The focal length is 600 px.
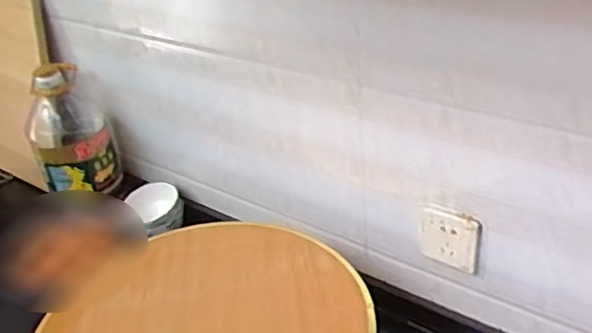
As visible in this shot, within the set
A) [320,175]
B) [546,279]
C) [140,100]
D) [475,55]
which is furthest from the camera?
[140,100]

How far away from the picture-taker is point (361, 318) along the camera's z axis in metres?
0.778

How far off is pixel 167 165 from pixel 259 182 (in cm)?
22.1

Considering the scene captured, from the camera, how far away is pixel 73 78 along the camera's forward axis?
3.699 feet

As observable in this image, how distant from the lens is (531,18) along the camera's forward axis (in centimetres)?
67.4

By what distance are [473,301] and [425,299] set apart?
0.270 ft

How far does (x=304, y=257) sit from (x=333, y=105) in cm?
23.0

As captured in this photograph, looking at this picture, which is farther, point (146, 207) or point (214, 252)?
point (146, 207)

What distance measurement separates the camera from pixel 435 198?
0.892 metres

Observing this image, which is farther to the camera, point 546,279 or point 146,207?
point 146,207

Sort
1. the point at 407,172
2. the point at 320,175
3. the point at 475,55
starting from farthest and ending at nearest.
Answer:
the point at 320,175 > the point at 407,172 > the point at 475,55

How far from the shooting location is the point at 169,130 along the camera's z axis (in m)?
1.136

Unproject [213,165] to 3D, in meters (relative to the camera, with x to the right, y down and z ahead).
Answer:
(-0.158, -0.002, 1.153)

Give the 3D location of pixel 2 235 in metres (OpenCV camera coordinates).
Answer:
(-0.556, 0.131, 1.134)

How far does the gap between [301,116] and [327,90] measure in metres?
0.076

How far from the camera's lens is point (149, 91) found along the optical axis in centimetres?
111.1

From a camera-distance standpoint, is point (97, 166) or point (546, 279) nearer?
point (546, 279)

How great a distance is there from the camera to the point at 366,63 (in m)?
0.832

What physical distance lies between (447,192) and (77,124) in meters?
0.695

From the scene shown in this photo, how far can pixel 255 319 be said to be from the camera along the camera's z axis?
2.554ft

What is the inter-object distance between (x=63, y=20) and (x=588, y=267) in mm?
1028

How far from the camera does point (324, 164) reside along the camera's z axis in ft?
3.243

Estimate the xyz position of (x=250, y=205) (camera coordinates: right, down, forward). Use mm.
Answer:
(-85, 73, 1118)
